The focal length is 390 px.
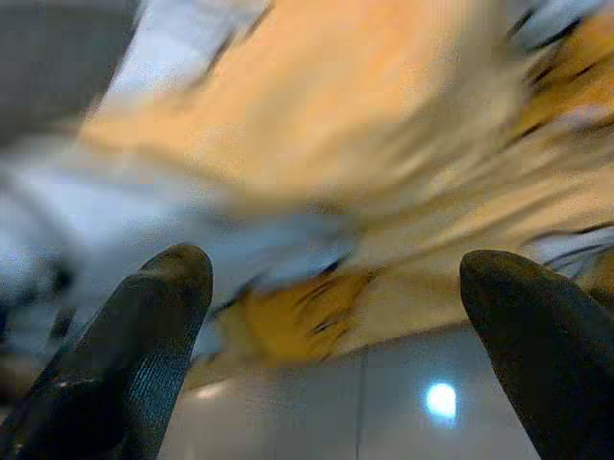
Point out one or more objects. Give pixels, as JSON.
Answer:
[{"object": "hanging blanket", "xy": [345, 126]}]

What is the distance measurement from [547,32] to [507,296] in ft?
1.003

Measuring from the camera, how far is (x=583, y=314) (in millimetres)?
66

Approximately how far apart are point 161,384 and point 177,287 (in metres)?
0.019

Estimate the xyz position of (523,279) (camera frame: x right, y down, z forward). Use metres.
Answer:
(0.044, 0.011, 0.079)

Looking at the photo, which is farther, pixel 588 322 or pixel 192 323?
pixel 192 323

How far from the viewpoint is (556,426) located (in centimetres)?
7.0

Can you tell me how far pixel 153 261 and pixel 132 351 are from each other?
32 millimetres

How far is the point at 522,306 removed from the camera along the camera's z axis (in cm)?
7.7

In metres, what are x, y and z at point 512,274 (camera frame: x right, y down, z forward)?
(0.043, 0.010, 0.082)

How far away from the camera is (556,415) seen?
7.0cm

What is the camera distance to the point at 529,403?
7.7cm

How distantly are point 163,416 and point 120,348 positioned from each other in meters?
0.023

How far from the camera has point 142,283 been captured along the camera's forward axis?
76 mm

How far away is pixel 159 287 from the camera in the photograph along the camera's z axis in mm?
75

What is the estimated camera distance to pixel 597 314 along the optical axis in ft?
0.217
